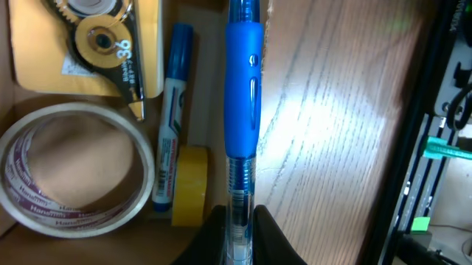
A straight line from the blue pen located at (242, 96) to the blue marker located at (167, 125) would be 11.1 centimeters long.
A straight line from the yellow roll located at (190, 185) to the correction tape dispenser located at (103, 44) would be 9.7 centimeters long.
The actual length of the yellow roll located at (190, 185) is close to 5.5 centimeters.
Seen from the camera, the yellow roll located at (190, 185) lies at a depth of 15.3 centimeters.
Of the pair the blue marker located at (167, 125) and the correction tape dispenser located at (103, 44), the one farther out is the blue marker.
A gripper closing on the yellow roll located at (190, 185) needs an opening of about 2.0 centimeters.
